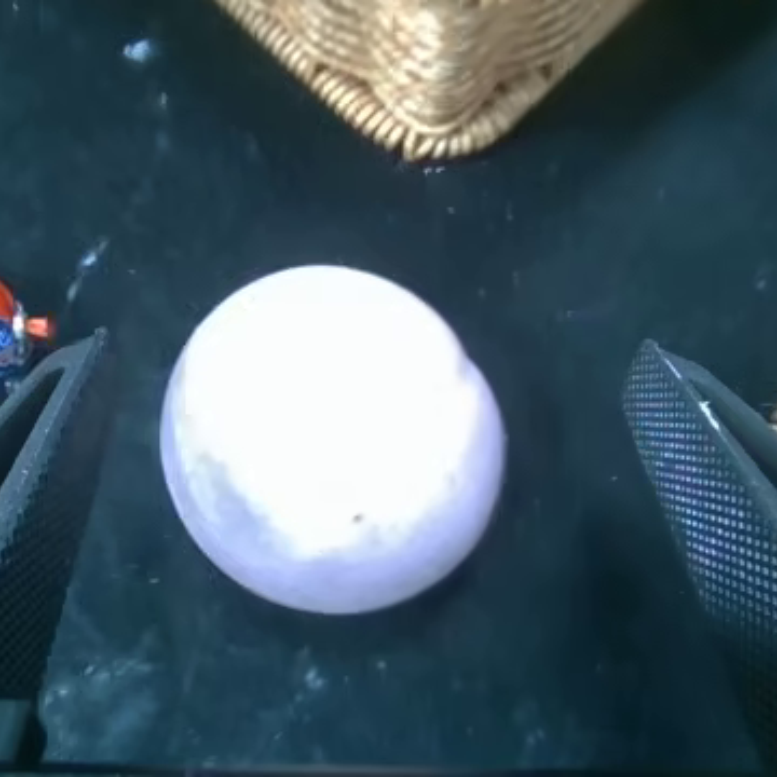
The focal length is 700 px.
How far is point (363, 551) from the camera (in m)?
0.120
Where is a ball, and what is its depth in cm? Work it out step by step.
Position in the image: (335, 467)
Edge pixels: (205, 318), (454, 567)
Size in pixels = sqrt((454 - 205)^2 + (567 - 318)^2) = 352 px
Actual size ≈ 6.6 cm
Depth = focal length * actual size / size in pixels = 700 * 6.6 / 352 = 13.1 cm
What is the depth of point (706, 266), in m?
0.167
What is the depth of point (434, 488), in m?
0.119
